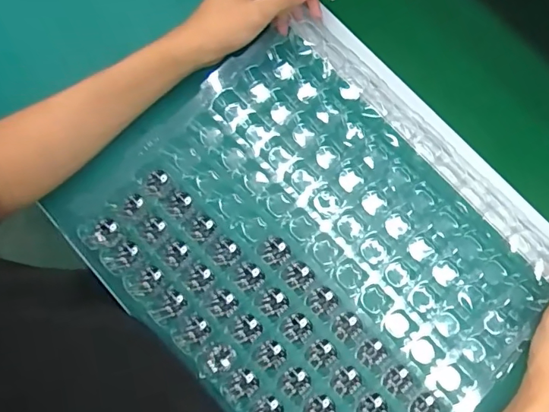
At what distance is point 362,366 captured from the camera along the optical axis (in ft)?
1.314

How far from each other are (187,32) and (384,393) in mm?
362

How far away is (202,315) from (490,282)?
0.261 metres

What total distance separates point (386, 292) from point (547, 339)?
13.9 cm

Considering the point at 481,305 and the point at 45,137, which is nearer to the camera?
the point at 481,305

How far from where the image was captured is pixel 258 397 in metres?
0.408

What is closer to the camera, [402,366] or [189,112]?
[402,366]

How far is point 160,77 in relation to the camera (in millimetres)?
443

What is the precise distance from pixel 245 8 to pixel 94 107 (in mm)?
161

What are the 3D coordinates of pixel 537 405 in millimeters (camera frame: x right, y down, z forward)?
(202, 154, 328)

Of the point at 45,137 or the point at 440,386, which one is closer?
the point at 440,386

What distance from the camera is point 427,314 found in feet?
1.304

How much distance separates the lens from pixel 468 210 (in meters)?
0.403

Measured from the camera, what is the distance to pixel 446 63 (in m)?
0.798

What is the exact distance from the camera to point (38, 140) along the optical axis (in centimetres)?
44.2

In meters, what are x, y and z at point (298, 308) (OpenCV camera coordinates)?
(0.024, 0.089, 0.405)

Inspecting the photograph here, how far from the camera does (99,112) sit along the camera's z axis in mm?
445

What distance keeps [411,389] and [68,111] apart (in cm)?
38.5

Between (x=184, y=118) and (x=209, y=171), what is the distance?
53mm

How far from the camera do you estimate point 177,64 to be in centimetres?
43.6

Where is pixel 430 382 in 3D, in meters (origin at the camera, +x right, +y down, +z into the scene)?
(0.137, 0.154, 0.387)
